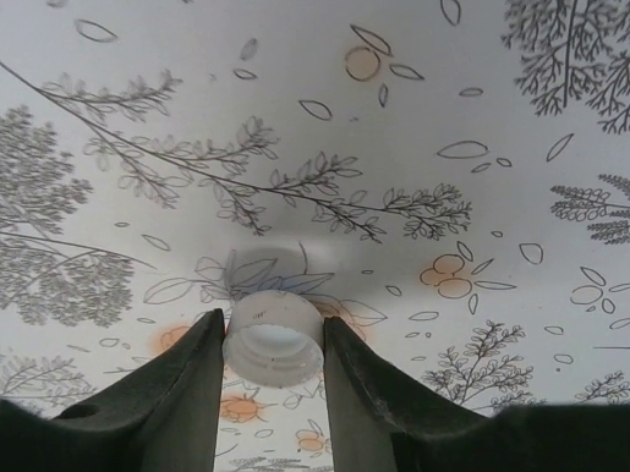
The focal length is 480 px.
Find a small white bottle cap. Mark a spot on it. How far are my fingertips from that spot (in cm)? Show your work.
Where the fingertips would meet: pixel (273, 322), depth ≈ 14.9 cm
Small white bottle cap: pixel (272, 345), depth ≈ 14.6 cm
Ahead = object depth - fingertip depth = 14.6 - 14.9 = -0.3 cm
Right of the fingertips ≈ 0.0 cm
Down from the fingertips ≈ 0.6 cm
Total distance = sqrt(ahead^2 + right^2 + down^2) = sqrt((-0.3)^2 + 0.0^2 + 0.6^2) = 0.7 cm
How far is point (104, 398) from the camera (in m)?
0.082
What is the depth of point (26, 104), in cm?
11.8
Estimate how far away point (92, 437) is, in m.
0.044
